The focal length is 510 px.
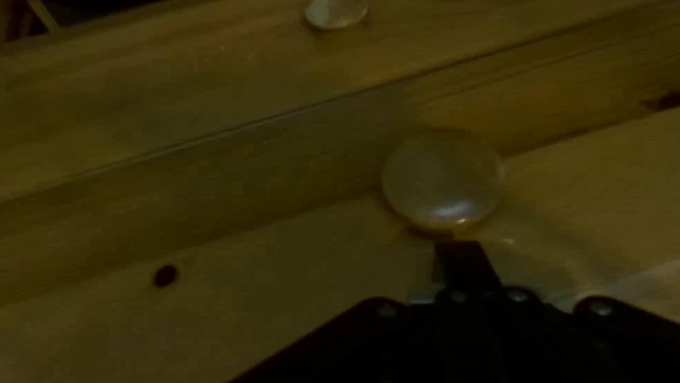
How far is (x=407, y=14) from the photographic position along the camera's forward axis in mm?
375

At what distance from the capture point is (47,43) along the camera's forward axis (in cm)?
41.0

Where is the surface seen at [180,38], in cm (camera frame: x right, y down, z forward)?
(-11.8, -11.4, 39.2)

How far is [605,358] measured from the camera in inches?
3.66

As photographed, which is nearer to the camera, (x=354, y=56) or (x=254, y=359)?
(x=254, y=359)

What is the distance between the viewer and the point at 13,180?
12.78 inches

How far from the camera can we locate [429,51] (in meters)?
0.347

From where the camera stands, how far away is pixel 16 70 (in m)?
0.394

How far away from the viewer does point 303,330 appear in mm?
188

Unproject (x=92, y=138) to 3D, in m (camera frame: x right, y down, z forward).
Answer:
(-0.158, -0.033, 0.338)

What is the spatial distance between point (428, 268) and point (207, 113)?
0.676 feet

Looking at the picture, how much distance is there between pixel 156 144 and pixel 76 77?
0.345ft

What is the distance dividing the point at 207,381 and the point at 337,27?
26.5 centimetres

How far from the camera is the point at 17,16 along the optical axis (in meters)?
0.438

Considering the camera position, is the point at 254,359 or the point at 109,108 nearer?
the point at 254,359

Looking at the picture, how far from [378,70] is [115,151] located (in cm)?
17.6

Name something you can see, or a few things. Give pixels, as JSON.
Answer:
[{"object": "round knob", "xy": [442, 181]}]
